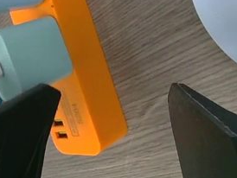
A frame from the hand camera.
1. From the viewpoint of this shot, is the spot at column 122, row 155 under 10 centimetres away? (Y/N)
N
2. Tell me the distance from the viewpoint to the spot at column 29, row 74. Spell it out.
nineteen centimetres
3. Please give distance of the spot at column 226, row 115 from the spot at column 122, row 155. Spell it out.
sixteen centimetres
